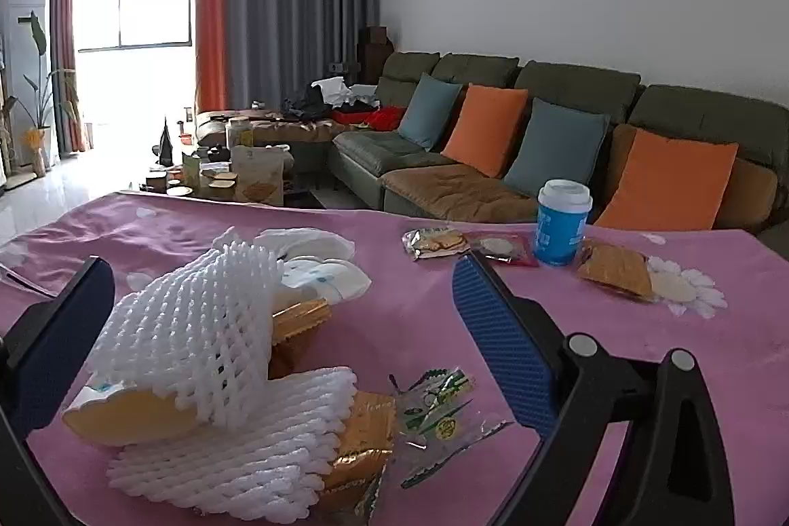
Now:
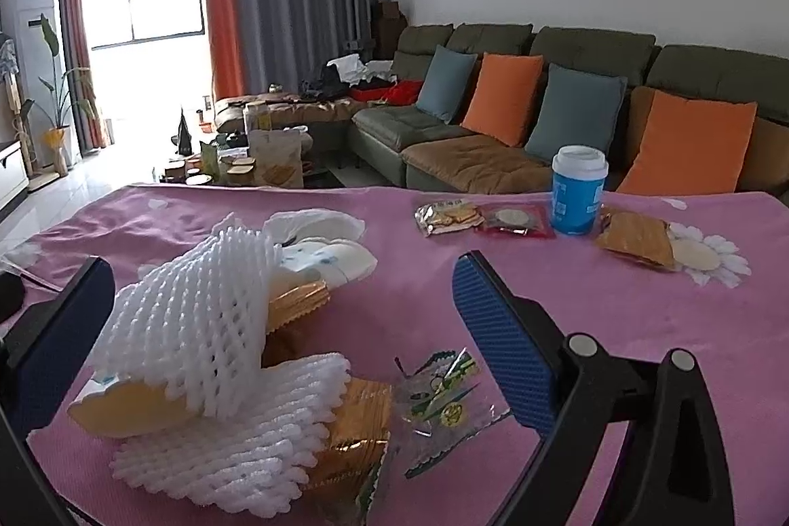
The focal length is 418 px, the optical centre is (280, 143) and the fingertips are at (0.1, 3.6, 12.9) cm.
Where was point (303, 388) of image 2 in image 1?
[314, 399]
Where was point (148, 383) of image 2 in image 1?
[157, 392]
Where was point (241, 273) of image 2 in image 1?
[246, 286]
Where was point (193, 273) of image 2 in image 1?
[197, 285]
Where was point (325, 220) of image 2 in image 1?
[316, 240]
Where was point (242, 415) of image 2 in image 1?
[251, 425]
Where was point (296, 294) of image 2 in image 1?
[297, 310]
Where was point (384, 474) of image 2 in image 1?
[384, 483]
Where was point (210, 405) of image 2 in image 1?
[220, 415]
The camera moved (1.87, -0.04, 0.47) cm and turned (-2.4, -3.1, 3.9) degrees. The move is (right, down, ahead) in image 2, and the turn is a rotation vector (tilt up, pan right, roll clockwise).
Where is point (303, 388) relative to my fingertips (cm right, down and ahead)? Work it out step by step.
Same point in image 1: (314, 399)
Lens distortion: too large to triangulate
Estimated depth ≈ 13.9 cm
Right of the camera ≈ 0.9 cm
Down from the camera ≈ 9.3 cm
Offset = (right, down, depth) - fingertips = (0.9, 9.3, 13.9) - (0.1, 3.6, 12.9) = (0.8, 5.7, 1.0) cm
Between the fingers? no
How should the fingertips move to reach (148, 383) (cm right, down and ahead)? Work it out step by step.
Same point in image 1: (157, 392)
Lens distortion: too large to triangulate
Estimated depth ≈ 14.8 cm
Right of the camera ≈ -5.5 cm
Down from the camera ≈ 10.0 cm
Offset = (right, down, depth) - fingertips = (-5.5, 10.0, 14.8) - (0.1, 3.6, 12.9) = (-5.6, 6.4, 1.9) cm
Between the fingers? no
